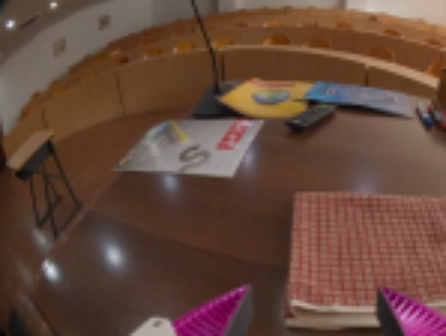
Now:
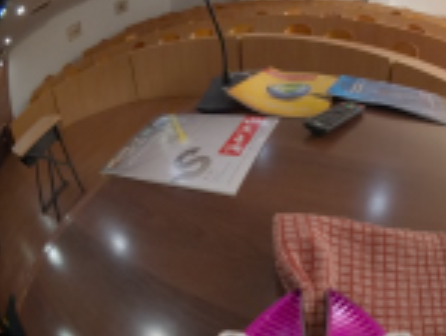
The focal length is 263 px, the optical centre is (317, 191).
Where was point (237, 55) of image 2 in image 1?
[220, 67]
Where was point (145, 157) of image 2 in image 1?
[152, 155]
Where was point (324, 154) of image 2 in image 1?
[303, 145]
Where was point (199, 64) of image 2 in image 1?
[182, 78]
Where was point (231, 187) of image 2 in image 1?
[229, 172]
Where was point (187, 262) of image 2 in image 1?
[198, 226]
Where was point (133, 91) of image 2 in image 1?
[119, 106]
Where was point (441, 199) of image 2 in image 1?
[400, 173]
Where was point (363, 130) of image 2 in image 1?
[336, 126]
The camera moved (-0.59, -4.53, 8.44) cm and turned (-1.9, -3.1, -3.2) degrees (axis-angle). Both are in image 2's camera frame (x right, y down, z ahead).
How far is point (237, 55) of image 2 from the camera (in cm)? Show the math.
In image 1: (220, 67)
Lens distortion: too large to triangulate
Estimated depth: about 249.2 cm
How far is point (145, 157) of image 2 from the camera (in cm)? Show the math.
In image 1: (152, 155)
Lens distortion: too large to triangulate
Estimated depth: about 36.7 cm
